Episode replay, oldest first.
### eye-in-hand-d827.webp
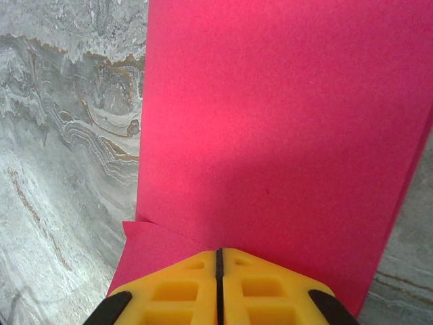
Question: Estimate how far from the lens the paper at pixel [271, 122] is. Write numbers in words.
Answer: seventy-seven millimetres

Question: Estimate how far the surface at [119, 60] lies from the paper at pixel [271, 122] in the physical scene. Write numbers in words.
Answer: seventy-eight millimetres

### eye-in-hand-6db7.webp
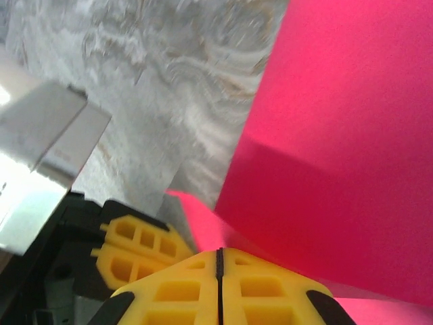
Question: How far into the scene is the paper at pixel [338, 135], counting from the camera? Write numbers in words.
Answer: one hundred three millimetres

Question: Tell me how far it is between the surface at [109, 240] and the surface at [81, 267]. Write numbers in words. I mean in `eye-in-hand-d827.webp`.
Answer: fifty-one millimetres

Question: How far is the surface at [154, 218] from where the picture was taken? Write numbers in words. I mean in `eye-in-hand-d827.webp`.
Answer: one hundred seventeen millimetres

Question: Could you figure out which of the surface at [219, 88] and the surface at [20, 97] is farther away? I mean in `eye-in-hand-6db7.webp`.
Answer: the surface at [219, 88]

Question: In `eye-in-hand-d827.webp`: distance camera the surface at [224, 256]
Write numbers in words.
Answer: eighty-three millimetres

